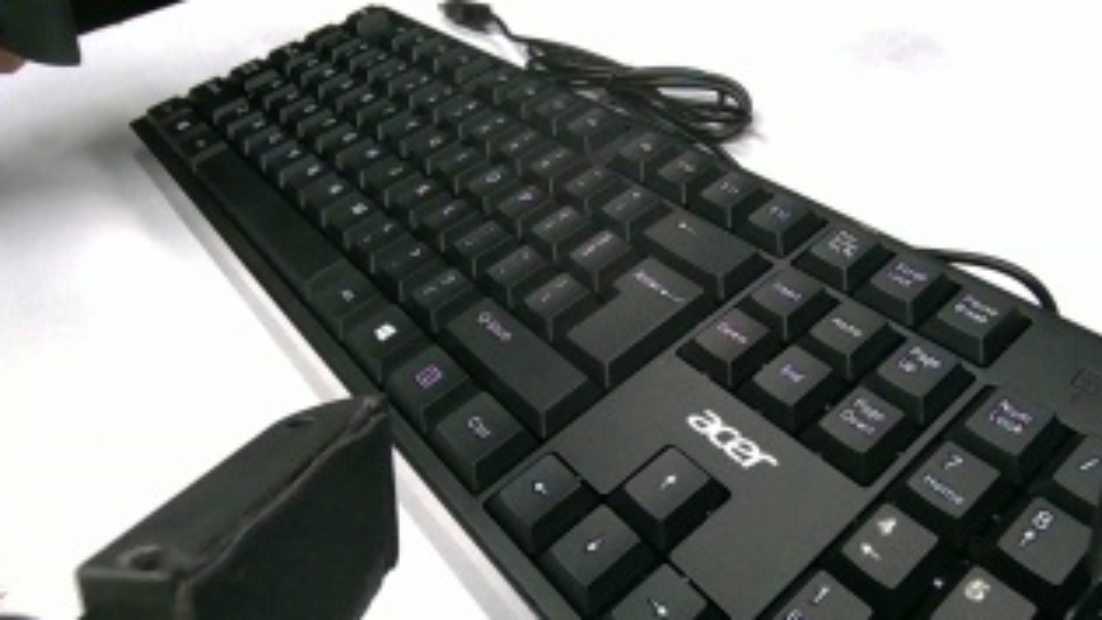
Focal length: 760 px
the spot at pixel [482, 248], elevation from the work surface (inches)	0.7
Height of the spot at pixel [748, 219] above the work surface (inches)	0.8
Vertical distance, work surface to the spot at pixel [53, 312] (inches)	0.0
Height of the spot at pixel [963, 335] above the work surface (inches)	0.8
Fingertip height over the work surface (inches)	2.3
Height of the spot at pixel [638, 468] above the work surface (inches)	0.6
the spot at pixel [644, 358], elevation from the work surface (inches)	0.6
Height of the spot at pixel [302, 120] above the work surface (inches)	0.8
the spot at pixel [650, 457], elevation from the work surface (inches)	0.6
